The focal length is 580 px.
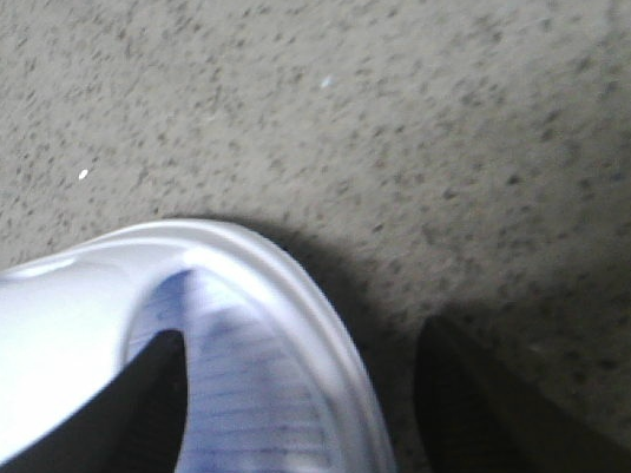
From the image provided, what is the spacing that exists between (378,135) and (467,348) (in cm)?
6.2

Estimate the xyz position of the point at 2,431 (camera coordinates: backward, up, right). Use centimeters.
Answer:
(-13.3, -4.4, -7.1)

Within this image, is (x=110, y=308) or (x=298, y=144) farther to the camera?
(x=298, y=144)

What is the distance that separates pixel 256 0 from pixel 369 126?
0.06 meters

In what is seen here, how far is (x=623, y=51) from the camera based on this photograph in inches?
4.80

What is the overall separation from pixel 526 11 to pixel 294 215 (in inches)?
2.88

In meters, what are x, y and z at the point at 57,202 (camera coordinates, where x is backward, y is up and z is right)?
(-0.190, 0.011, -0.085)

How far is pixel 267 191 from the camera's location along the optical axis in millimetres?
155

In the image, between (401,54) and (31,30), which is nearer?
(401,54)

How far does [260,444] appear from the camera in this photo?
0.13 meters

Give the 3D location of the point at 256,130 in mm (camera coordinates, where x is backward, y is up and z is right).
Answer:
(-159, 30, -16)

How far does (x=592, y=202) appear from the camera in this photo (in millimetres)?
121

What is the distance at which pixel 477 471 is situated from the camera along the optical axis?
8.8 cm

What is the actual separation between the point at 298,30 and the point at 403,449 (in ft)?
0.36

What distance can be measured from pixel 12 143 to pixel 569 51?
181mm

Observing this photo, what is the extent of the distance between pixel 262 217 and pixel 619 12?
9.5 cm

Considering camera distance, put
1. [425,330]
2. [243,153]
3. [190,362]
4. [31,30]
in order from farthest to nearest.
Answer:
1. [31,30]
2. [243,153]
3. [190,362]
4. [425,330]

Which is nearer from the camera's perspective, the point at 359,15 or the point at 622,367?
the point at 622,367

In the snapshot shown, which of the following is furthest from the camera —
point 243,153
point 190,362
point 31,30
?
point 31,30

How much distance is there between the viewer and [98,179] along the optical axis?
0.18m

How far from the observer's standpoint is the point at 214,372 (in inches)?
5.19

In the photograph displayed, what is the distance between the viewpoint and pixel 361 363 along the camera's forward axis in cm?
12.4

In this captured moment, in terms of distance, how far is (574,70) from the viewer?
0.13 m
